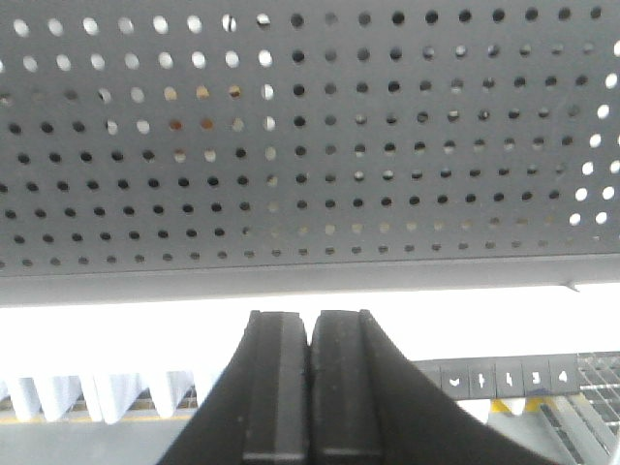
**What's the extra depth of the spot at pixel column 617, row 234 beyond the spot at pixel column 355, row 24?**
5.3 cm

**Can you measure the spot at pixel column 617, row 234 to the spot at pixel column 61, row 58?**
31.4 cm

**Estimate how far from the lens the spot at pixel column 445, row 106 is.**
24.5 cm

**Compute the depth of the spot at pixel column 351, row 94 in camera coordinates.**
24.1 cm

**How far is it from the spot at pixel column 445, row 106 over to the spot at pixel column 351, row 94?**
4.9 cm

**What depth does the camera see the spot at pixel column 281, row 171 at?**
25.8 cm

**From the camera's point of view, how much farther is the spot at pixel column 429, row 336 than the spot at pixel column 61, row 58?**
4.9 cm

